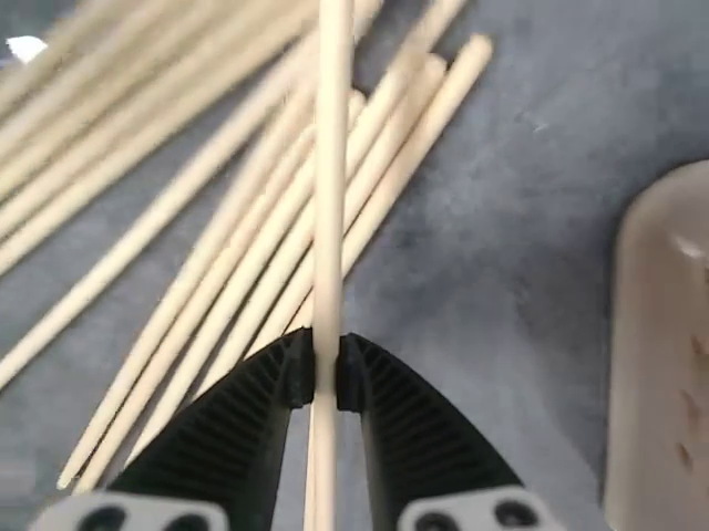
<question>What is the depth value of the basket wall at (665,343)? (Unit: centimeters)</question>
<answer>Roughly 12.0cm</answer>
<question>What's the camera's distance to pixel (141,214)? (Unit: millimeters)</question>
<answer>Roughly 132mm</answer>
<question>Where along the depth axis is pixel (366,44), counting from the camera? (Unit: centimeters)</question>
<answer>Roughly 11.0cm</answer>
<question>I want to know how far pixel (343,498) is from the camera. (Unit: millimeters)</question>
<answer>Roughly 184mm</answer>
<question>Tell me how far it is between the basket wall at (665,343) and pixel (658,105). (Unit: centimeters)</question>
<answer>Roughly 5.6cm</answer>
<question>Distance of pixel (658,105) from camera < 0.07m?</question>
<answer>No</answer>
